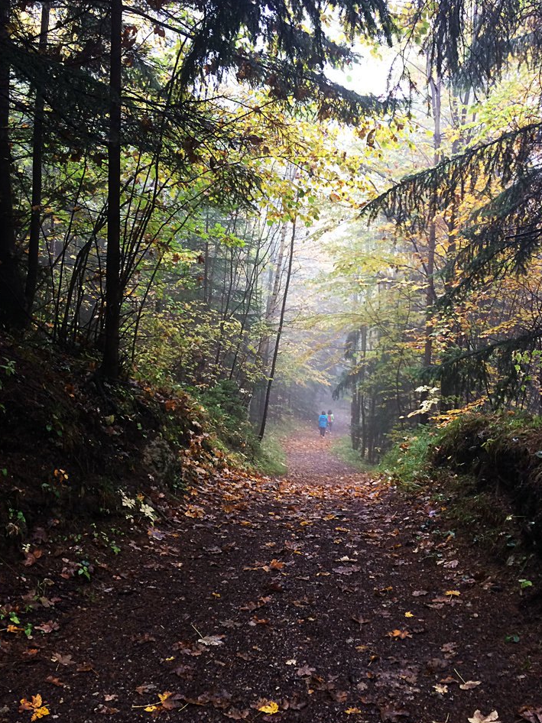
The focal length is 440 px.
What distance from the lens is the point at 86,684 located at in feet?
9.54

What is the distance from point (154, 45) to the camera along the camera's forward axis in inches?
315

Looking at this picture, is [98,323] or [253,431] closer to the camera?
[98,323]

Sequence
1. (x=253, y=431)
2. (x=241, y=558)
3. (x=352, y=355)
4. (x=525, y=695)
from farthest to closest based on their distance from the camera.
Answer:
(x=352, y=355) → (x=253, y=431) → (x=241, y=558) → (x=525, y=695)

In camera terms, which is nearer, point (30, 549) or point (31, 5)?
point (30, 549)

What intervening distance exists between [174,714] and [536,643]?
8.76 ft

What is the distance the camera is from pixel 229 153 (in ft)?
22.4

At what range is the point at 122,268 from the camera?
22.1 feet

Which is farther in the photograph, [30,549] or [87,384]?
[87,384]

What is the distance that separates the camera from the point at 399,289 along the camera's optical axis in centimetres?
1512

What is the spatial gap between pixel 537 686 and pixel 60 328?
6.81m

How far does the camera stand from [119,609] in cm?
381

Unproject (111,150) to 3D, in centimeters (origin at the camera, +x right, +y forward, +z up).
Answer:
(-214, 583, 282)

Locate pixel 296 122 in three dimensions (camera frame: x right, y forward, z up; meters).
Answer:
(0.47, 8.44, 4.57)

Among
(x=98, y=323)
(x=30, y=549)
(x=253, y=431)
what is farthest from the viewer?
(x=253, y=431)

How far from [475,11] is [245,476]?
8975 mm

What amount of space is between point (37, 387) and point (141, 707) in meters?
3.39

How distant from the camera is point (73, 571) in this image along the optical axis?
13.0ft

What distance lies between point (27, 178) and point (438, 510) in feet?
25.2

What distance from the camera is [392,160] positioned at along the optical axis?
2152cm

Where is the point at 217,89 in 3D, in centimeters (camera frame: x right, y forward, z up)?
(-81, 656, 406)

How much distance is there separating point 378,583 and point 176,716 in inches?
103

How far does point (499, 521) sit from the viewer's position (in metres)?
4.90
